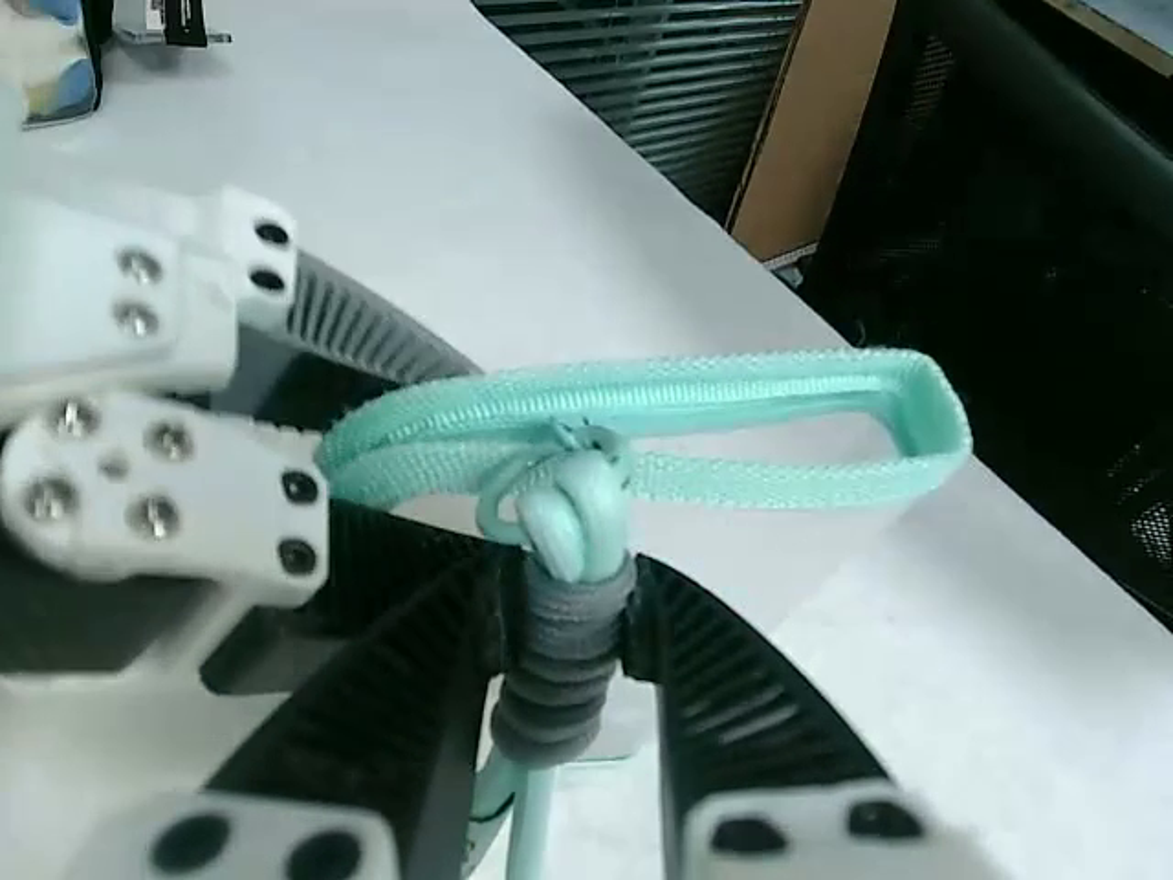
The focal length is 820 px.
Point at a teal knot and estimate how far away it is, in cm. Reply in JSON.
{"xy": [569, 484], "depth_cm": 11.9}
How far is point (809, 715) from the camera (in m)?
0.10
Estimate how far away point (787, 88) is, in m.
1.06
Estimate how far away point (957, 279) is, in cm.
52.4
